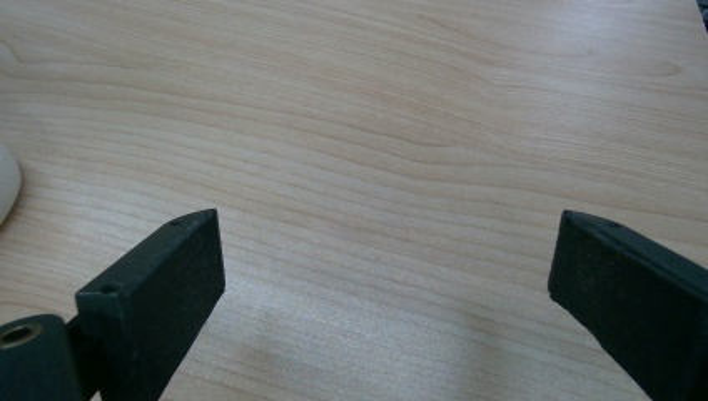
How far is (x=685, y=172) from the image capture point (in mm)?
147

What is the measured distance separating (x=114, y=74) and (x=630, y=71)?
0.258 m

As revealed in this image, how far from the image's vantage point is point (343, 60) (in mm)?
183

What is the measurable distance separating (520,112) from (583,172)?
0.038 m

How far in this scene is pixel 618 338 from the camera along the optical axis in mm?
75

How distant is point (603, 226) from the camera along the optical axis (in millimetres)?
81

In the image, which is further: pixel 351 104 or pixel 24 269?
pixel 351 104

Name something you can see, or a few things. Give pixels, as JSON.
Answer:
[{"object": "ball", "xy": [9, 191]}]

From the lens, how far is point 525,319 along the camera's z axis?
114 millimetres

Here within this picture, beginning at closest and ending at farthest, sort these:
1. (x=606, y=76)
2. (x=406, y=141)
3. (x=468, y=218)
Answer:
(x=468, y=218), (x=406, y=141), (x=606, y=76)

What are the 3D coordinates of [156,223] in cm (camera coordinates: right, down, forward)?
(-7.2, 0.8, 13.2)

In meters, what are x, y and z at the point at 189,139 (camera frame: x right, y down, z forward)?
(-0.069, -0.026, 0.154)

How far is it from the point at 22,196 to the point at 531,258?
0.191 meters

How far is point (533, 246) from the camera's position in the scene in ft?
0.421

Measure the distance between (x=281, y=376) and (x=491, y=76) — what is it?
162 mm

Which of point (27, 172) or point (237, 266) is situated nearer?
point (237, 266)

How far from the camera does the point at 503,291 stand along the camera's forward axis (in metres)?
0.119

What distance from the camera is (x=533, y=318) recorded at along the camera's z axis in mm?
115
